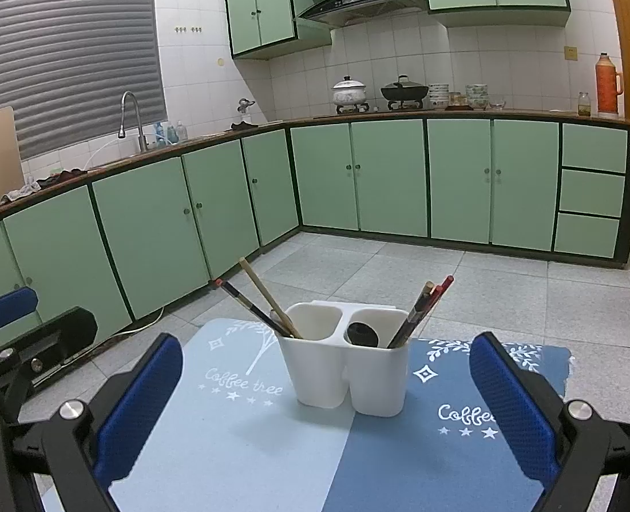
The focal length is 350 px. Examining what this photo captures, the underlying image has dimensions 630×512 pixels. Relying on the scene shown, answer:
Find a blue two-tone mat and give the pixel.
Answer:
(297, 484)

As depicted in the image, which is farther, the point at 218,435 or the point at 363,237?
the point at 363,237

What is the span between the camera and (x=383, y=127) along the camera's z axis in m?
1.867

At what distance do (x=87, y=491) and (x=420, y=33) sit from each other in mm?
2555

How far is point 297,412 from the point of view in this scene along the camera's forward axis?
42.7 cm

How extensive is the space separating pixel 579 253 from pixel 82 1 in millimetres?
3202

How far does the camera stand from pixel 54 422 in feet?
0.197

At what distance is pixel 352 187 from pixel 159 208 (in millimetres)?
1171

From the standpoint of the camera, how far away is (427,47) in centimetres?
196.5

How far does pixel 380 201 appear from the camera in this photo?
209.2cm

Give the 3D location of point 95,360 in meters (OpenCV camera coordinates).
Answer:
(-1.025, 0.495, 1.356)

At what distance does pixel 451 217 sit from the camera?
186.7 centimetres

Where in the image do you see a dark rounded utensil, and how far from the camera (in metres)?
[363,333], 0.374 metres

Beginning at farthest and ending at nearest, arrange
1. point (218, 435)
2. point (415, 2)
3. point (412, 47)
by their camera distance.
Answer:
1. point (412, 47)
2. point (415, 2)
3. point (218, 435)

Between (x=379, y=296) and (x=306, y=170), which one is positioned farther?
(x=306, y=170)

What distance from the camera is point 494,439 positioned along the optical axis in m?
0.330

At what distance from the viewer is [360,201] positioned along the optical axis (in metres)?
2.169

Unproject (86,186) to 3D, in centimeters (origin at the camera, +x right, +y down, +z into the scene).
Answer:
(-97.5, -28.3, 124.1)

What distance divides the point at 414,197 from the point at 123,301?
1.644m

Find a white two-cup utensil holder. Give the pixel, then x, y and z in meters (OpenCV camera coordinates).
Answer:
(346, 361), at (0.034, 0.116, 0.373)
